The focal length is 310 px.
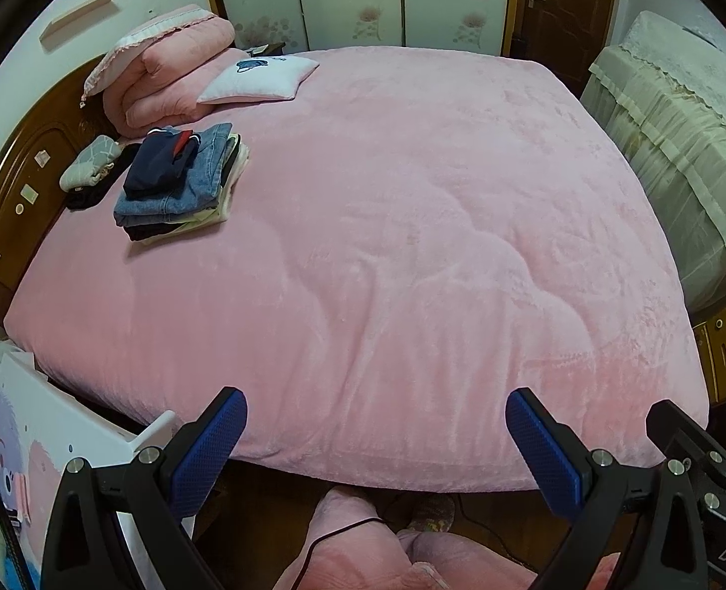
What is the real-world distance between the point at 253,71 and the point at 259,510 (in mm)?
1567

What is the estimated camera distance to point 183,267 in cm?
56.7

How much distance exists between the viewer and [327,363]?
17.58 inches

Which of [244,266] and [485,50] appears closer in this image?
[244,266]

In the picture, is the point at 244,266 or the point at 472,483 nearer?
the point at 472,483

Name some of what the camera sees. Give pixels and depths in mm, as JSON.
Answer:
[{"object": "pillow", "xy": [257, 81], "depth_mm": 906}]

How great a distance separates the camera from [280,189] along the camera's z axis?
2.157 feet

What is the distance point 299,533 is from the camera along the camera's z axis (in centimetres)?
74.7

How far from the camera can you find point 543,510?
2.187ft

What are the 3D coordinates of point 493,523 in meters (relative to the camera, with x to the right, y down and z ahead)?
(0.383, 0.680, 0.676)

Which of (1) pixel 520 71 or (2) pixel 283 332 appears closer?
(2) pixel 283 332

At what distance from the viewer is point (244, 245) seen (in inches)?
22.79

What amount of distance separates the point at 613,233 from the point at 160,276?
3.255ft

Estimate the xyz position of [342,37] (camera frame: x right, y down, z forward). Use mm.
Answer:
(-165, -1853, 1657)

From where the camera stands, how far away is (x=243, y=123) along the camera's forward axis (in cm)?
88.4

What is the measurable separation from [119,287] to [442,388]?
2.345ft

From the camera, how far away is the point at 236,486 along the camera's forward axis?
0.832m

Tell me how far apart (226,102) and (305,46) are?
1370 mm
